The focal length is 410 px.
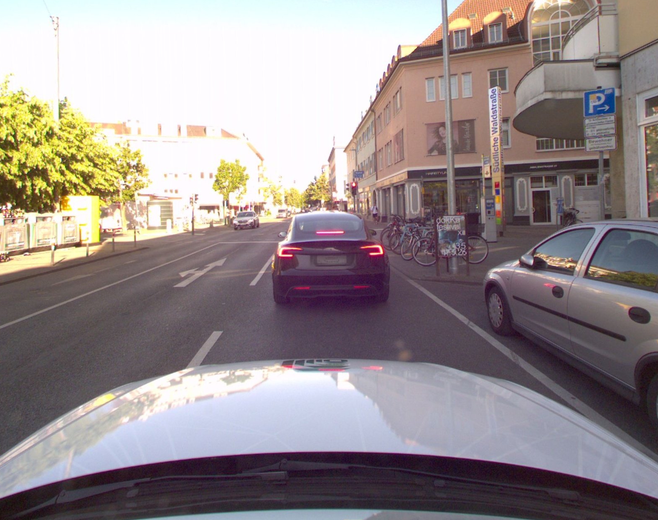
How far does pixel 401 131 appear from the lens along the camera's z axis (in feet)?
92.7

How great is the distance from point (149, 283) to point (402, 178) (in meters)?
22.5

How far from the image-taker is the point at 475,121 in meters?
25.4

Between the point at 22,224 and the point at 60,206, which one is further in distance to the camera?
the point at 60,206

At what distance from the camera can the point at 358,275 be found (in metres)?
5.98

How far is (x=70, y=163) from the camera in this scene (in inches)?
734

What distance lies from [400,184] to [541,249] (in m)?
26.6

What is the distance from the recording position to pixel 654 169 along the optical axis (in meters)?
8.33

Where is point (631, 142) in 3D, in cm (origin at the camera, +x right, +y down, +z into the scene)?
(620, -241, 842)

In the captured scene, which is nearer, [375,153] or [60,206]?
[60,206]

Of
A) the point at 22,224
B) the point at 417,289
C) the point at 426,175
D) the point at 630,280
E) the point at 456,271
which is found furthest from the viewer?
the point at 426,175

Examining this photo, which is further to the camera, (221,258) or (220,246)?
(220,246)

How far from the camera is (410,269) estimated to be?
9.77 meters

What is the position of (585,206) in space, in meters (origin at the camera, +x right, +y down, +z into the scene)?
(15.02, -3.22, 24.45)

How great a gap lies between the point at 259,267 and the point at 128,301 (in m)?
4.07

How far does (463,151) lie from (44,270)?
23.3 m

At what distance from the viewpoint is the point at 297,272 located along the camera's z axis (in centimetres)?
589

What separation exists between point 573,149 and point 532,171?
248 centimetres

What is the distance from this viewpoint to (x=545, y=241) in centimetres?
416

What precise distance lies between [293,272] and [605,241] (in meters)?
3.75

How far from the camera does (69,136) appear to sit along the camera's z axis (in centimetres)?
1740

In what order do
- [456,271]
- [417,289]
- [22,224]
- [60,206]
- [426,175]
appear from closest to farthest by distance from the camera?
[417,289] → [456,271] → [22,224] → [60,206] → [426,175]

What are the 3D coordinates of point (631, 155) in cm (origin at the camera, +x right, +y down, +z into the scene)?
(621, -215, 847)
